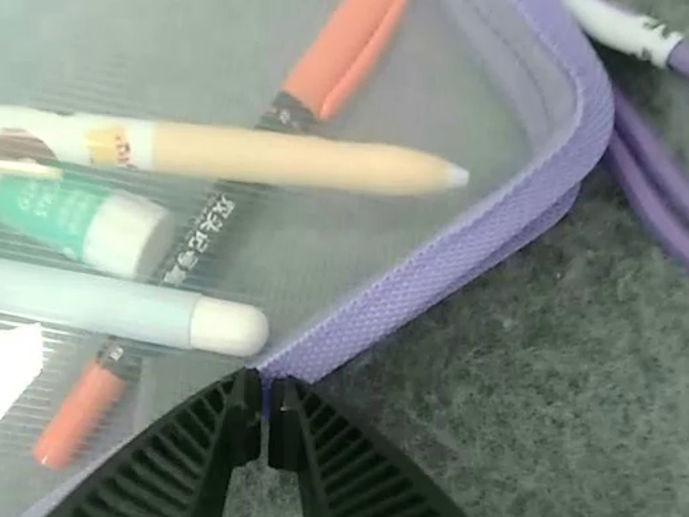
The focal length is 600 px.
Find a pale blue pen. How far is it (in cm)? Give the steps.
Location: (85, 314)
Edges: (63, 327), (74, 272)
Span in the image = √((74 − 63)² + (327 − 272)²) = 56 px
Physical span ≈ 1.2 cm
Depth = focal length × physical span / span in the image = 600 × 1.2 / 56 = 12.9 cm
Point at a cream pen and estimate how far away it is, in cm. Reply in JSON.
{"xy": [269, 154], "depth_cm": 13.7}
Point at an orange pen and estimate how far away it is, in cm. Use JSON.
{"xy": [343, 51], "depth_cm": 14.2}
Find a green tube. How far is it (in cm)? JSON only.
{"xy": [44, 215], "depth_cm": 13.4}
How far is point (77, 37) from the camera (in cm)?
15.5
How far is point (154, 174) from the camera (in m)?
0.136
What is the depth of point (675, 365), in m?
0.138
